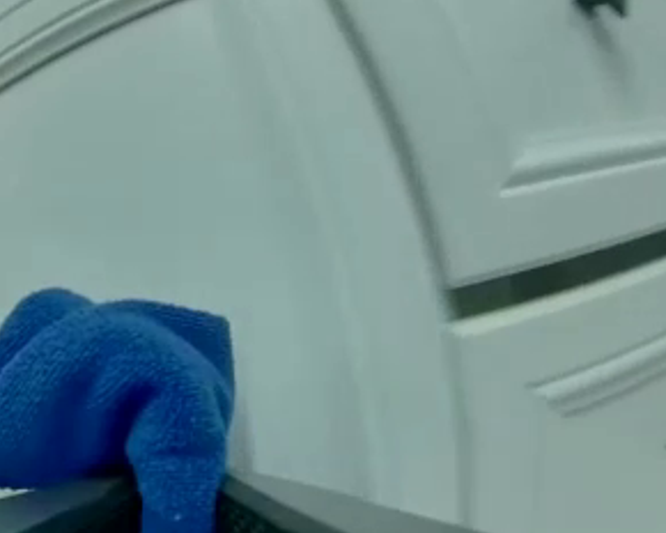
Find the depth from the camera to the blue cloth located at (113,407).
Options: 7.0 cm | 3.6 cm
7.0 cm

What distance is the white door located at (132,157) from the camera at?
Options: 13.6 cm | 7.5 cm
13.6 cm

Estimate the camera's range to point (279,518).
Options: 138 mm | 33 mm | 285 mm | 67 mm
67 mm

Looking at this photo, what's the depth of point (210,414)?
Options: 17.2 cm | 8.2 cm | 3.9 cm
8.2 cm

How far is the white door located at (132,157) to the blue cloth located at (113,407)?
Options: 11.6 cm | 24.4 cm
11.6 cm

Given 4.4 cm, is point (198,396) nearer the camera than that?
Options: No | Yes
No

